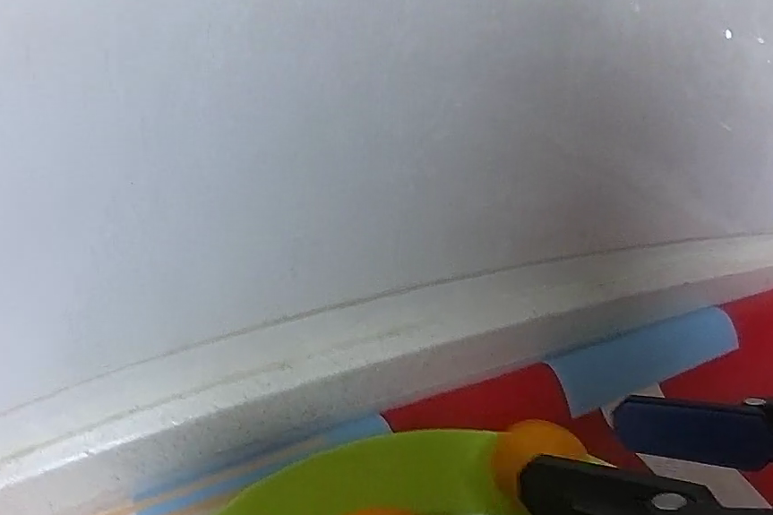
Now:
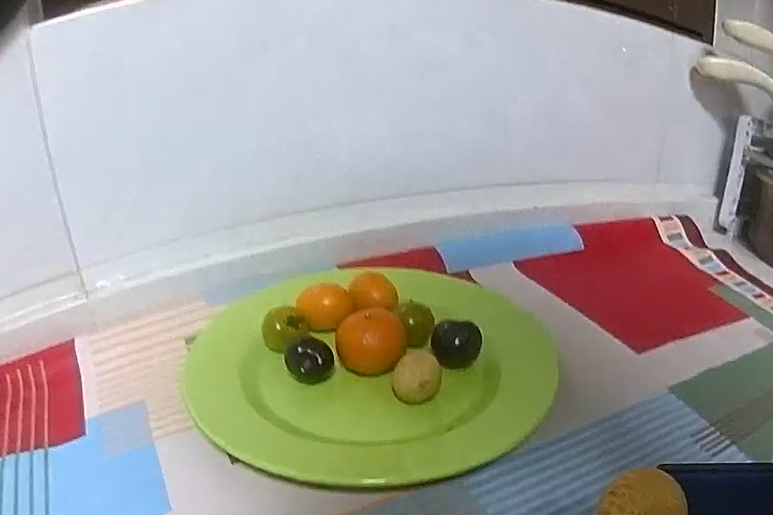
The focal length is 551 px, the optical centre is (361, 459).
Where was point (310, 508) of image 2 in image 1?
out of view
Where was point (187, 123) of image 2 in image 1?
[56, 141]
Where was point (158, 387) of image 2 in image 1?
out of view
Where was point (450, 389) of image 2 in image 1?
out of view
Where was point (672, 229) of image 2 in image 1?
out of view
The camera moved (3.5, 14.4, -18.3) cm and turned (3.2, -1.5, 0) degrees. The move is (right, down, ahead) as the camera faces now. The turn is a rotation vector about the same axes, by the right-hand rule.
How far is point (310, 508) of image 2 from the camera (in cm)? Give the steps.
Same point in image 1: out of view, so can't triangulate
Depth ≈ 25.5 cm
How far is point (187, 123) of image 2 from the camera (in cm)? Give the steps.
Same point in image 1: (56, 141)
Lens distortion: too large to triangulate
Depth ≈ 30.9 cm
